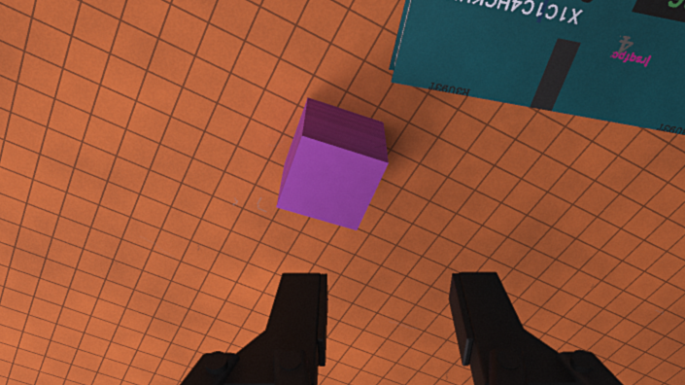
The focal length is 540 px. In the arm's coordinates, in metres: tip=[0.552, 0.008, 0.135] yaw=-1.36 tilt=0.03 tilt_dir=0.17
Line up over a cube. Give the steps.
Cube: pixel (333, 164)
Spot straight below the gripper: (378, 173)
Error right in the image ≈ -0.015 m
Error up in the image ≈ 0.004 m
Image right, in the arm's axes = (cos(yaw), sin(yaw)) = (cos(-1.36), sin(-1.36)) = (0.209, -0.978)
Image up, in the arm's axes = (-sin(yaw), cos(yaw)) = (0.978, 0.209)
Move = error right × image right + error up × image up = -0.015 × (0.209, -0.978) + 0.004 × (0.978, 0.209) = (0.001, 0.016) m
New position = tip + move = (0.552, 0.008) + (0.001, 0.016) = (0.553, 0.024) m
Distance to move = √(0.001² + 0.016²) = 0.016 m
Lined up before the move (within 0.02 m)? 0.016 < 0.02, so yes
